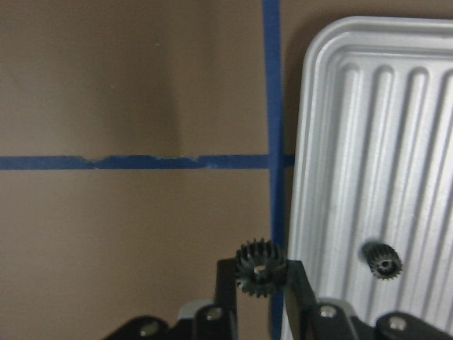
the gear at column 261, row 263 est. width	0.02 m
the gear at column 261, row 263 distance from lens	0.15 m
